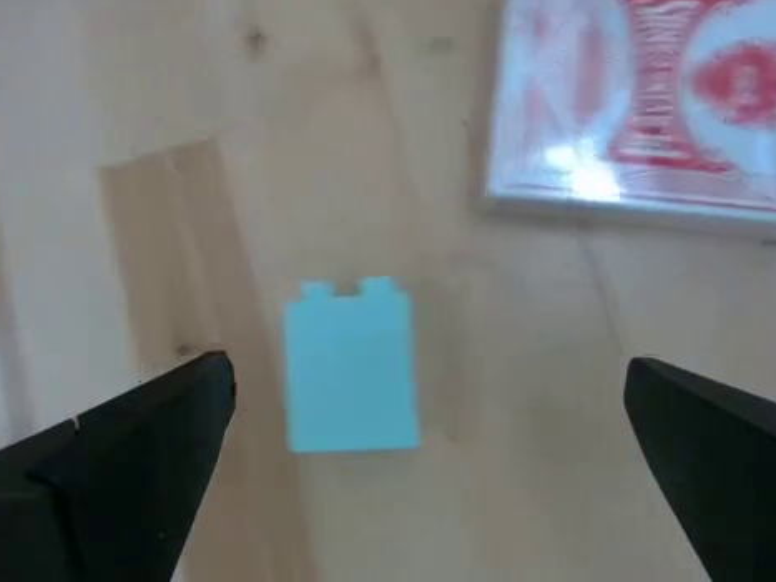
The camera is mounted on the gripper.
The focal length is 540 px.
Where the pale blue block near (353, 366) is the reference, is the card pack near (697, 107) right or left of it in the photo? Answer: right
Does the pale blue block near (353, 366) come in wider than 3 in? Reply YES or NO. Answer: NO
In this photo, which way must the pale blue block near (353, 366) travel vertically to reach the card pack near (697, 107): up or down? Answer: up
